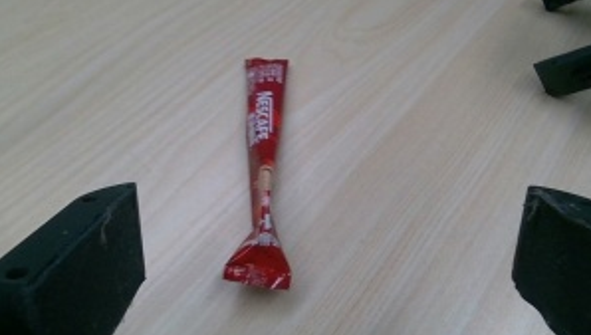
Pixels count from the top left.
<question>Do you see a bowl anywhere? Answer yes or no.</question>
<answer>no</answer>
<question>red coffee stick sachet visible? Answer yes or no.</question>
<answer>yes</answer>
